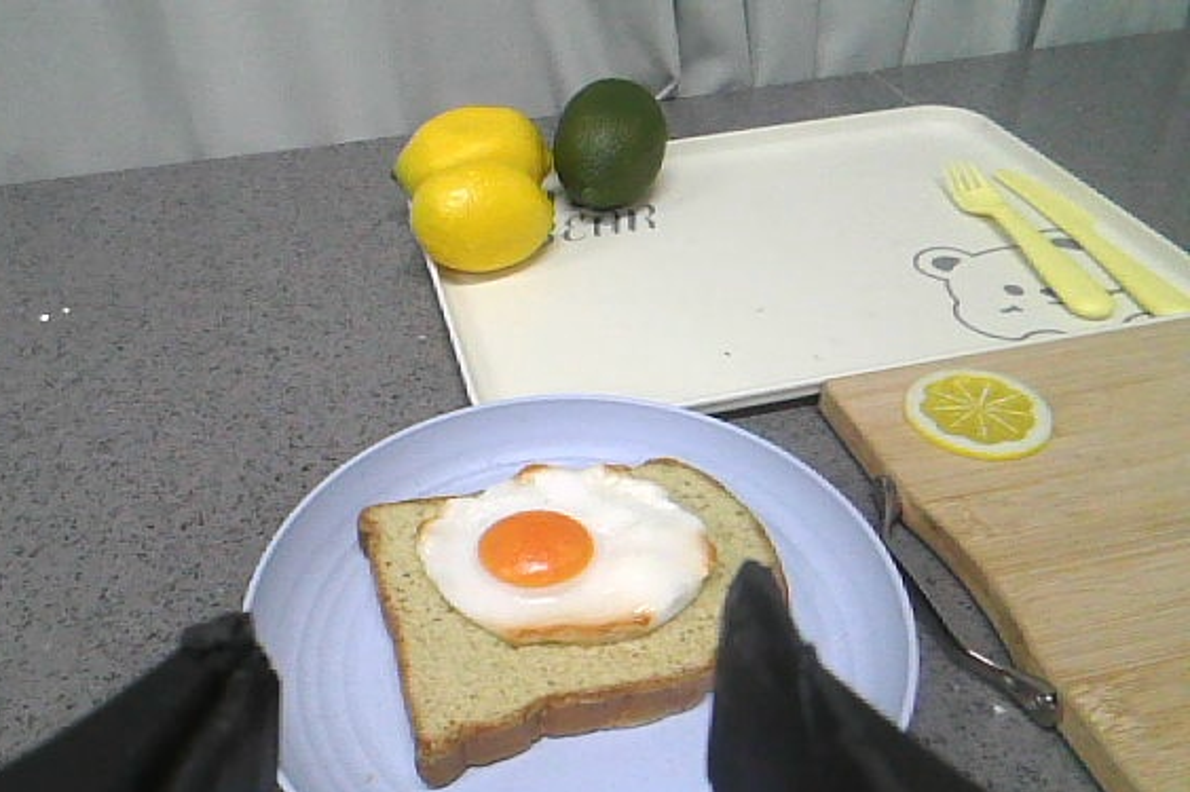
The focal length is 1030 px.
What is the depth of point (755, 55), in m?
0.76
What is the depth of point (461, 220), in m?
0.54
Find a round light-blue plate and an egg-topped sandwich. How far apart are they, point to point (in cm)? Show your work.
Round light-blue plate: pixel (347, 784), depth ≈ 32.1 cm
Egg-topped sandwich: pixel (567, 602), depth ≈ 34.5 cm
Difference in the image plane ≈ 8.7 cm
Depth difference = 34.5 - 32.1 = 2.4 cm
Straight-line distance = √(difference in the image plane² + depth difference²) = √(8.7² + 2.4²) = 9.0 cm
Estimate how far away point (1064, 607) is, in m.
0.36
